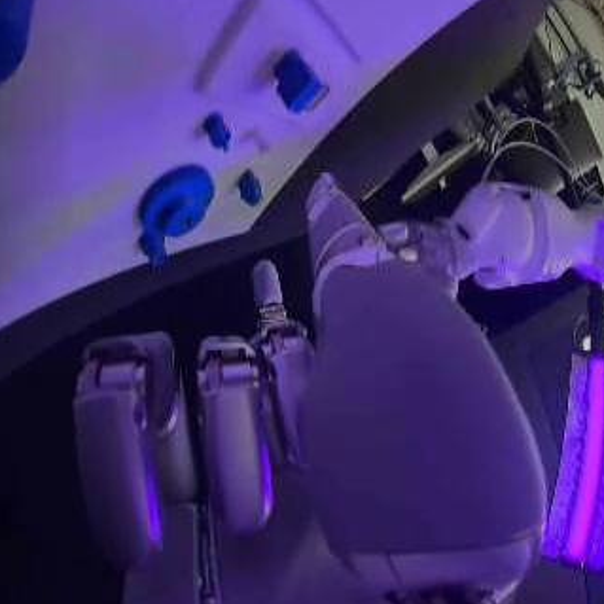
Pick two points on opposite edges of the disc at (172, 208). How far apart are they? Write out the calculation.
True size ~ 5.0 cm
Opposite edges: (160, 233), (194, 165)
Size in the image = sqrt((194 - 160)**2 + (233 - 165)**2) = 76 px
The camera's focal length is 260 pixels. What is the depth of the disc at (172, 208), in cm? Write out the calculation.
Distance = focal length * true size / size in the image = 260 * 5.0 / 76 = 17.1 cm
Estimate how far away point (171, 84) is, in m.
0.092
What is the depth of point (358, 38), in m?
0.139
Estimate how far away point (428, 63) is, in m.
0.224
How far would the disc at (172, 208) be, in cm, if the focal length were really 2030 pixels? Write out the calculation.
Distance = focal length * true size / size in the image = 2030 * 5.0 / 76 = 133.6 cm
